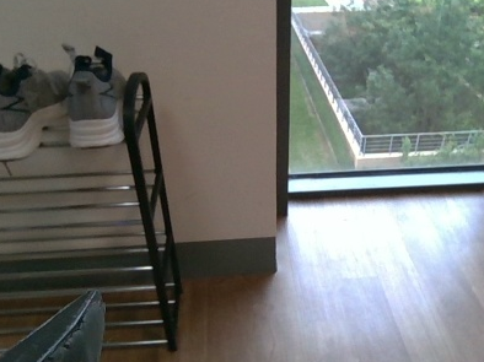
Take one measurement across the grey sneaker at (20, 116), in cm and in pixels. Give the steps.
True size ≈ 15.1 cm
Edges: (20, 55), (20, 157)
Size in the image = 157 − 55 = 102 px
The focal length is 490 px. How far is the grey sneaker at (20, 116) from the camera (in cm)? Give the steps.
Depth = focal length × true size / size in the image = 490 × 15.1 / 102 = 72.5 cm
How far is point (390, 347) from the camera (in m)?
1.05
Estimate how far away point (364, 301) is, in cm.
115.6
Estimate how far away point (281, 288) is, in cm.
117.6
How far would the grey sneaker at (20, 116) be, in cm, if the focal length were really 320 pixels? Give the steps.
Depth = focal length × true size / size in the image = 320 × 15.1 / 102 = 47.4 cm
